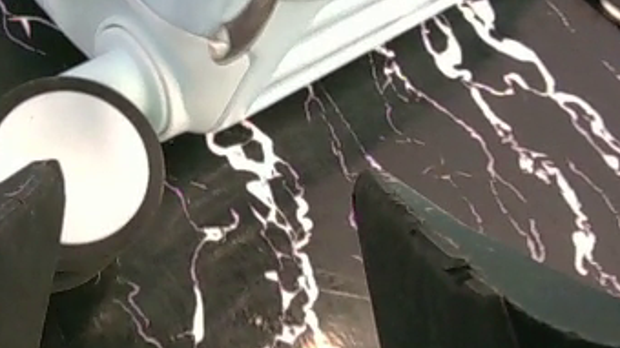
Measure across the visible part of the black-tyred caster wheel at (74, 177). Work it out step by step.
Actual size ≈ 5.3 cm
Opposite edges: (0, 100), (134, 239)
Apparent size = sqrt((134 - 0)^2 + (239 - 100)^2) = 193 px
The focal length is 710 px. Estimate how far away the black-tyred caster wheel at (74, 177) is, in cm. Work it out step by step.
Depth = focal length * actual size / apparent size = 710 * 5.3 / 193 = 19.5 cm
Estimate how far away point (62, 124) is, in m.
0.196
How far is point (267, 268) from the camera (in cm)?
25.4
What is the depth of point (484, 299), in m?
0.084
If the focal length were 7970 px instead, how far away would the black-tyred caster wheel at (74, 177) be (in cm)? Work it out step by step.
Depth = focal length * actual size / apparent size = 7970 * 5.3 / 193 = 218.9 cm
